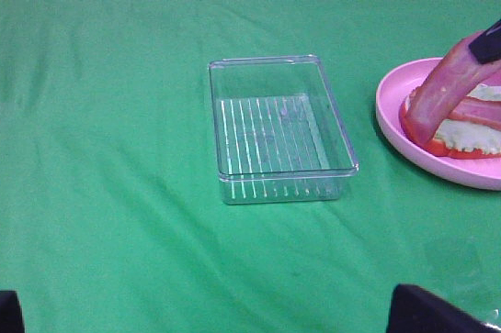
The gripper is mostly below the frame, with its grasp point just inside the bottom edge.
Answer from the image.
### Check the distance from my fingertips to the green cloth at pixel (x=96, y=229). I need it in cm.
33.9 cm

